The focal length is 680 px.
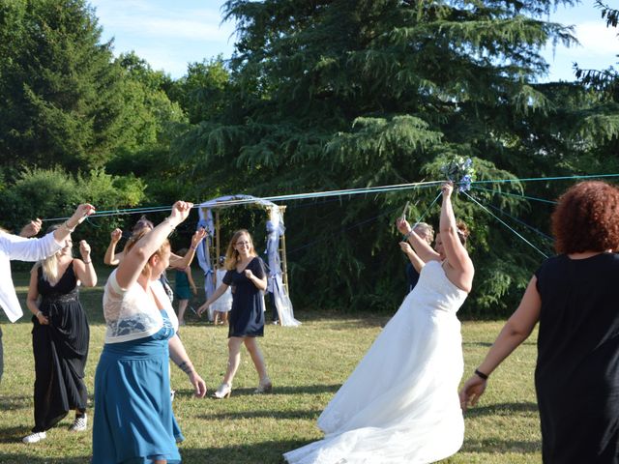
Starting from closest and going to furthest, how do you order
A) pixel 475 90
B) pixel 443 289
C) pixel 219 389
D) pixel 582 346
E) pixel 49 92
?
pixel 582 346 < pixel 443 289 < pixel 219 389 < pixel 475 90 < pixel 49 92

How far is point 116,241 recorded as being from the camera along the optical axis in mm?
6375

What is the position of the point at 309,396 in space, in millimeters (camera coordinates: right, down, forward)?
(6, 1884, 7781)

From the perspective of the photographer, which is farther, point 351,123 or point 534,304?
point 351,123

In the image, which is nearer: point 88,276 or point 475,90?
point 88,276

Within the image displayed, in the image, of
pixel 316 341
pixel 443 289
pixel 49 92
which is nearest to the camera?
pixel 443 289

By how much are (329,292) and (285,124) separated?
442 centimetres

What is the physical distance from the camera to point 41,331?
639 centimetres

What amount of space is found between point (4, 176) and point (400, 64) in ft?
79.5

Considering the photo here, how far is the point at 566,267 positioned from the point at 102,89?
36.7 metres

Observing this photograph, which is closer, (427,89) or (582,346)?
(582,346)

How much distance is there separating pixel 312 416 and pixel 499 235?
35.3 ft

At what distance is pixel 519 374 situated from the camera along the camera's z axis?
29.9 ft

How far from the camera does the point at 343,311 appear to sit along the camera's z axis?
1697 centimetres

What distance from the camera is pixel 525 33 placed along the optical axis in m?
16.0

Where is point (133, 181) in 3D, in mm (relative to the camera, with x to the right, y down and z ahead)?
(-9116, -2637, 35375)

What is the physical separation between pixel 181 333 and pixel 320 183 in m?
5.45

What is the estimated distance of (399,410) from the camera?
536 cm

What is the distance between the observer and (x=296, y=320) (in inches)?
600

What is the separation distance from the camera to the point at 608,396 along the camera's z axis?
3.01 metres

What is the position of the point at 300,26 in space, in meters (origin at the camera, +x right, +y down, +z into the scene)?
(-0.26, -5.90, 19.56)

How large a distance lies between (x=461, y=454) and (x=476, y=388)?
2423 mm

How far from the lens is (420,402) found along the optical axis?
534 centimetres
